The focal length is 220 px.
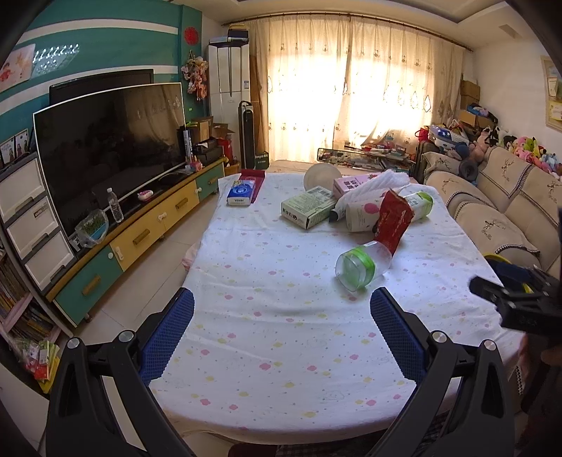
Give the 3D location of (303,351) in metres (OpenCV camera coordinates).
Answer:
(0.027, 0.133, 0.216)

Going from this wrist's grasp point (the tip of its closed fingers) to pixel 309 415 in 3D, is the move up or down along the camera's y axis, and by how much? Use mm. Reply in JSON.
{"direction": "down", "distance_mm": 143}

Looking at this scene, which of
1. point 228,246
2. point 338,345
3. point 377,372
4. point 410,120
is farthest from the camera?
point 410,120

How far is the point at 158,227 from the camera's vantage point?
1.429m

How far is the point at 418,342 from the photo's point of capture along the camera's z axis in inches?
2.41

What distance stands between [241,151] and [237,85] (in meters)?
0.867

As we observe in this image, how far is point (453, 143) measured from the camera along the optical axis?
1652mm

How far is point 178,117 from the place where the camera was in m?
1.710

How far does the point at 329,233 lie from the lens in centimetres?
39.7

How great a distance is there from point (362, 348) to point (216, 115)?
2702 mm

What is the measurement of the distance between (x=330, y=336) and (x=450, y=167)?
7.738 feet

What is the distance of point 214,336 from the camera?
0.752 ft

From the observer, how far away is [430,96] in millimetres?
1920

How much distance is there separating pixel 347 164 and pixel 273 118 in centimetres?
120.6

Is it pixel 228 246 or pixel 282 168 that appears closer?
pixel 228 246

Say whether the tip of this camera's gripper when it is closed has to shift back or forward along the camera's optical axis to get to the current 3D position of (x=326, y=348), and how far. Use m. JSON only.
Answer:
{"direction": "forward", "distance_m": 0.086}

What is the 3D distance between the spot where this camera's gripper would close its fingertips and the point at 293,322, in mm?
141

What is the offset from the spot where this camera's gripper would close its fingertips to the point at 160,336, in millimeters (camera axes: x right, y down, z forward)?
(-48, 8, -60)

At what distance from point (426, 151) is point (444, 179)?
64.9 centimetres

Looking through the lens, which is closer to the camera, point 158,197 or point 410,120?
point 158,197

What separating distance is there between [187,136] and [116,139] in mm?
761

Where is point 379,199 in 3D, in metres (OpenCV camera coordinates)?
(0.185, -0.060, 0.365)

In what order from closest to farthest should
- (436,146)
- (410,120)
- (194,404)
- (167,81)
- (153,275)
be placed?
(194,404) < (153,275) < (167,81) < (436,146) < (410,120)

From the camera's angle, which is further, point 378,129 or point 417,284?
point 378,129

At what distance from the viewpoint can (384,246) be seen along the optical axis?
0.292 m

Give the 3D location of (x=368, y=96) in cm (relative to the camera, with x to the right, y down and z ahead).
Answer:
(116.1, -175.1, 223.6)

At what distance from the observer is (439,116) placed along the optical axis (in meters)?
1.999
